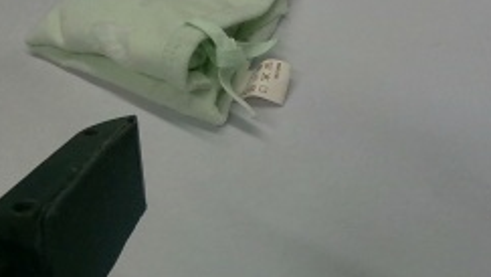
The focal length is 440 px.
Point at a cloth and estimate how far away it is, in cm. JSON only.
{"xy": [160, 27], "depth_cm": 17.7}
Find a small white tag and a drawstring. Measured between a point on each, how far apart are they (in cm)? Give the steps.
Small white tag: at (267, 81), depth ≈ 19.1 cm
Drawstring: at (233, 51), depth ≈ 17.4 cm
Offset in the image plane ≈ 1.7 cm
Depth offset = 19.1 − 17.4 = 1.7 cm
Straight-line distance = √(offset in the image plane² + depth offset²) = √(1.7² + 1.7²) = 2.4 cm
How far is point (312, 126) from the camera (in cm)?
17.9
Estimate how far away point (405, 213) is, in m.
0.151
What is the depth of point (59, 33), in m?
0.199
